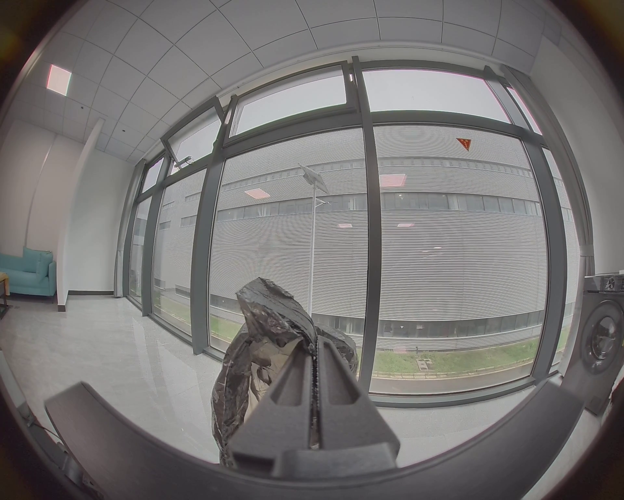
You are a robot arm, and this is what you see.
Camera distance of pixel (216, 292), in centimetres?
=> 139.0 cm
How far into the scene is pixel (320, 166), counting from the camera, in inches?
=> 45.7 in
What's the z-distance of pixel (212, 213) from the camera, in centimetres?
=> 146.7 cm
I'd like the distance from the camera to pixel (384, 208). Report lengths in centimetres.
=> 97.5 cm
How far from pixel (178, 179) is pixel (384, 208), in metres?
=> 2.440 m
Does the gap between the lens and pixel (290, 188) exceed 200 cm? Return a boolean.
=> False
